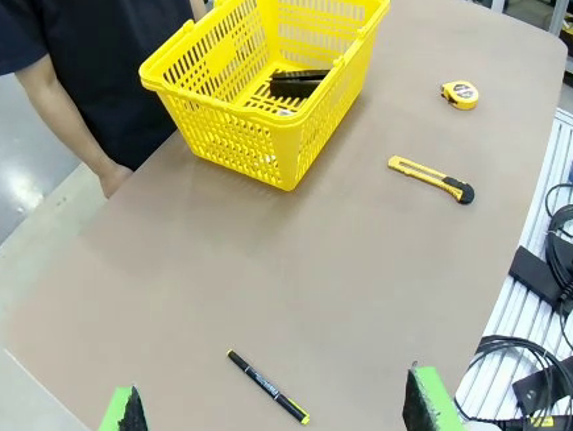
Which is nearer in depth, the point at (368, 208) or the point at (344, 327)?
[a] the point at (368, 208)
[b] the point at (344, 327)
b
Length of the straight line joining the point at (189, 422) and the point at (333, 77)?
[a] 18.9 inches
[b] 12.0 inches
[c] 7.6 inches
a
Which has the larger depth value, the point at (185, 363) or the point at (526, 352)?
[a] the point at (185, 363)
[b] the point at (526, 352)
b
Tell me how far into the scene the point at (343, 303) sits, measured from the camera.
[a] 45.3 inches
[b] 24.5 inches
b
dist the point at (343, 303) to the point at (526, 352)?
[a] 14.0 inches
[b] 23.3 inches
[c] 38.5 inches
a
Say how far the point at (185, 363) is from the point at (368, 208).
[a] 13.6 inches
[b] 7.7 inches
a
